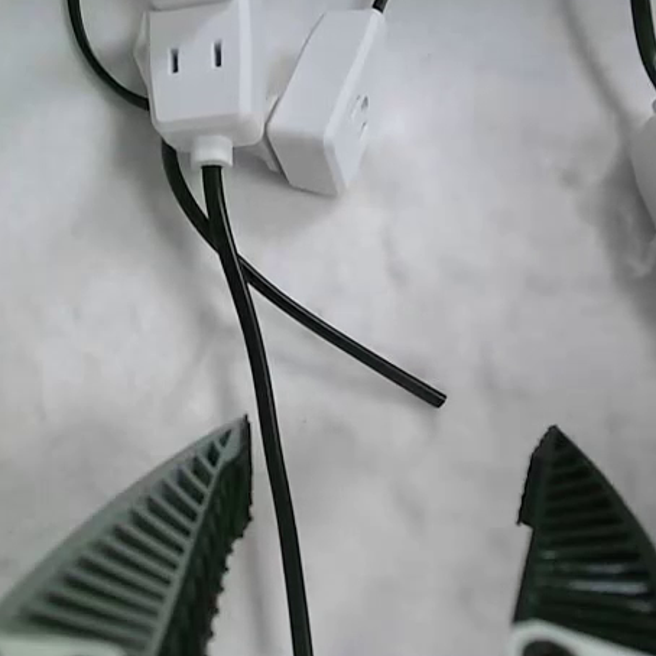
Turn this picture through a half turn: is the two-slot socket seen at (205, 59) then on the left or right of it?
Right
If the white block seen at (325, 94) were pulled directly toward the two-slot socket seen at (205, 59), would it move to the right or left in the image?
Left
